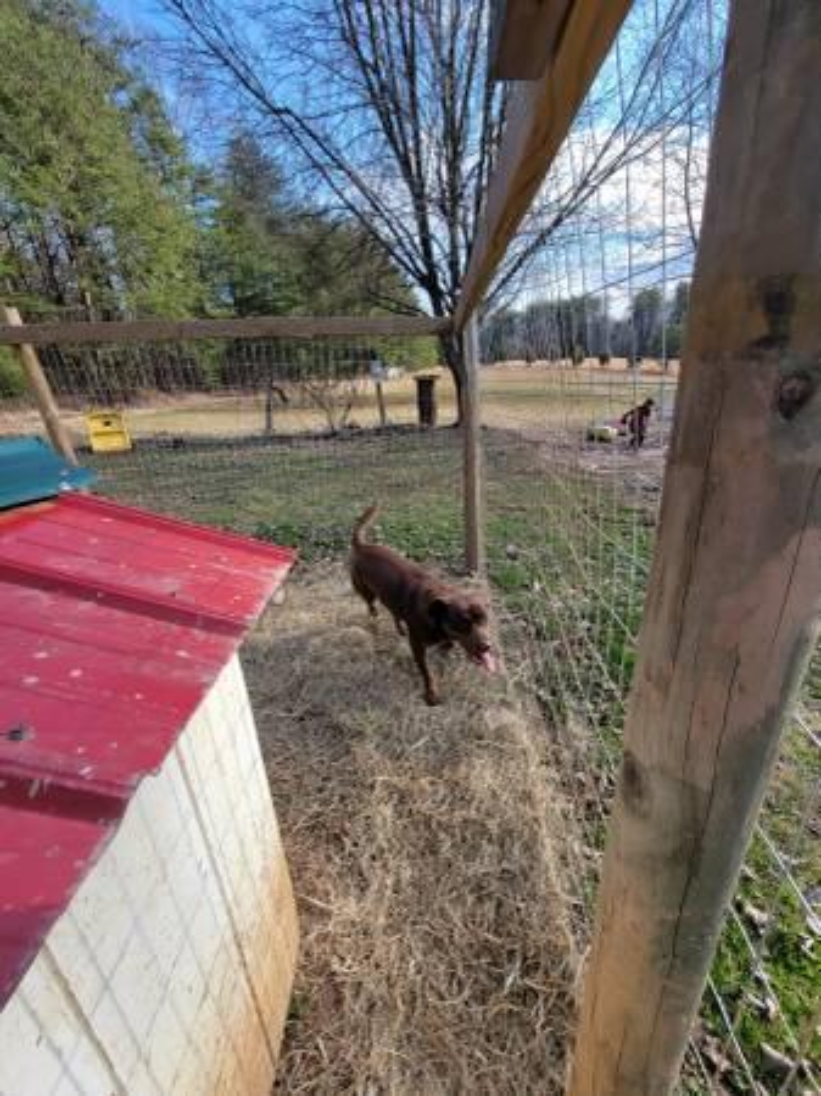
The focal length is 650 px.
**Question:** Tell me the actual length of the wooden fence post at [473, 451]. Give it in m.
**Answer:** It measures roughly 1.400 metres.

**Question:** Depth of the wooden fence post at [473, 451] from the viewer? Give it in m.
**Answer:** It's roughly 3.500 metres from the lens.

